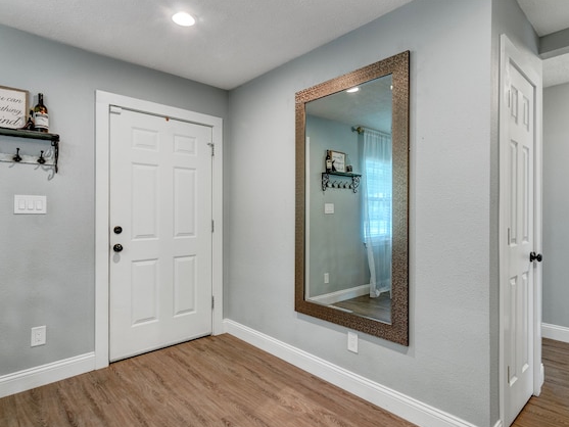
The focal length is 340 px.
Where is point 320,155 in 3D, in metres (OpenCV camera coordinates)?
(0.27, -0.43, 2.55)

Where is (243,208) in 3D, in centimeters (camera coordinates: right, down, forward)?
(-39, -4, 325)

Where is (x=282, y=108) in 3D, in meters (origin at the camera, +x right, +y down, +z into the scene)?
(-0.01, -0.87, 2.83)

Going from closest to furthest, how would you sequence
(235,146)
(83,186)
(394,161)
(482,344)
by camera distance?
(482,344) → (394,161) → (83,186) → (235,146)

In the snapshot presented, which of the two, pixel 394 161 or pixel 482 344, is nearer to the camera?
pixel 482 344

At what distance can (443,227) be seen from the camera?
5.94ft

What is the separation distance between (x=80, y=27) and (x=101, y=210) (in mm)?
1269

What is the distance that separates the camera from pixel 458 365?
5.72 ft

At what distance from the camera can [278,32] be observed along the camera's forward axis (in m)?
2.31

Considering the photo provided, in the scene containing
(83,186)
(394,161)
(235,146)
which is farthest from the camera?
(235,146)

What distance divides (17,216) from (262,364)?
2.04 metres

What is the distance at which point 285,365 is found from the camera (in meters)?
2.68

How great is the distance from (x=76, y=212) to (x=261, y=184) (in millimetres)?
1446

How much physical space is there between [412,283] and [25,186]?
2606 mm

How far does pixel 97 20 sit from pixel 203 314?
247 centimetres

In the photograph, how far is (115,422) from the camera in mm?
1979

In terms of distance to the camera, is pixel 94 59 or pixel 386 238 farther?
pixel 94 59

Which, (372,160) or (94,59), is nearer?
(372,160)

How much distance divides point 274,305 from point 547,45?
108 inches

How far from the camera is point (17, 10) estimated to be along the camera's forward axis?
6.93ft

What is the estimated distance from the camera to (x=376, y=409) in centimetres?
205

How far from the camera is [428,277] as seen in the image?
1.87 meters

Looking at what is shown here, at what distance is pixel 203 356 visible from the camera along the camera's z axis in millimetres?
2859
